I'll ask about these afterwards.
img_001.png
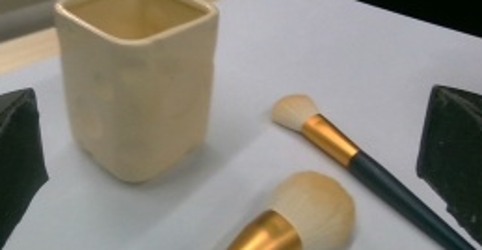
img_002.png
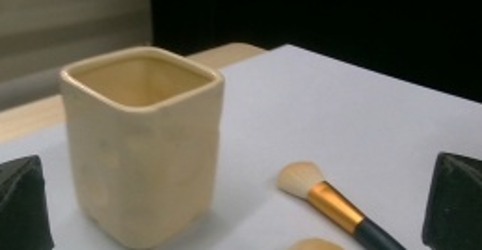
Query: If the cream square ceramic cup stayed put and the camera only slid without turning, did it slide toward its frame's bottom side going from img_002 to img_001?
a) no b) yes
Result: b
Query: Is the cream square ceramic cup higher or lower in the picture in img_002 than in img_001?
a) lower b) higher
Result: a
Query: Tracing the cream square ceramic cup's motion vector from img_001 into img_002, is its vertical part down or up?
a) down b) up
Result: a
